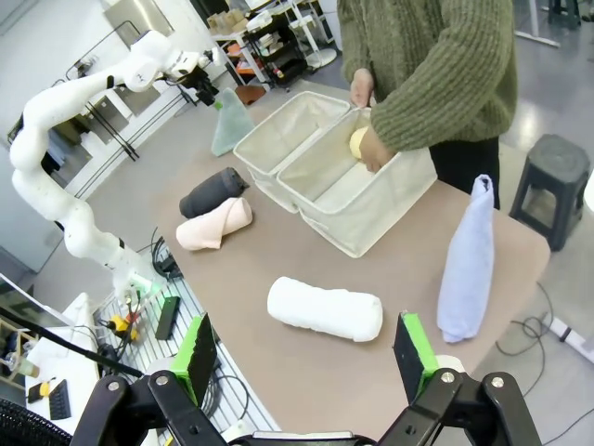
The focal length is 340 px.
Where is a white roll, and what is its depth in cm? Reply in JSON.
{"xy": [343, 313], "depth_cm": 55.3}
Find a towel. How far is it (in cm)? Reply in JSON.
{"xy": [465, 290], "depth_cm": 47.9}
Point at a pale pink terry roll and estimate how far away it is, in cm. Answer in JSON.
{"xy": [200, 232], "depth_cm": 86.4}
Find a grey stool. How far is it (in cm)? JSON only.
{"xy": [558, 164], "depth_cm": 107.1}
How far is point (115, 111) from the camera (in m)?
3.779
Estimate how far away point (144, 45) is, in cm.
75.7
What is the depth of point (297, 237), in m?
0.796
